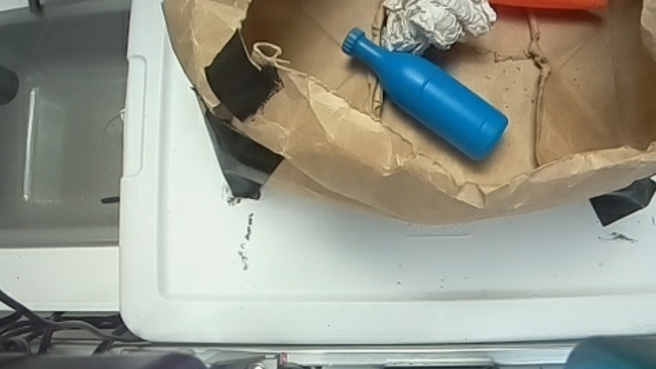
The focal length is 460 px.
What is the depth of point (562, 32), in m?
0.298
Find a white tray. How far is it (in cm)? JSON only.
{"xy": [438, 284], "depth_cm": 28.6}
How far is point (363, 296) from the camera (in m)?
0.286
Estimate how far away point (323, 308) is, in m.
0.284
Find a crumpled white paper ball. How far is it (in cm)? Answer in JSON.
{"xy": [438, 6], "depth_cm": 26.0}
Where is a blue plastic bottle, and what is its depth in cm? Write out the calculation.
Pixel: (427, 96)
Edges: (347, 35), (497, 144)
Size in the image = √((497 - 347)² + (144 - 35)²) = 185 px
Actual size ≈ 11.3 cm
Depth = focal length · actual size / size in the image = 460 · 11.3 / 185 = 28.1 cm
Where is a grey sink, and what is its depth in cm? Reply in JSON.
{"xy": [39, 144], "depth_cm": 32.7}
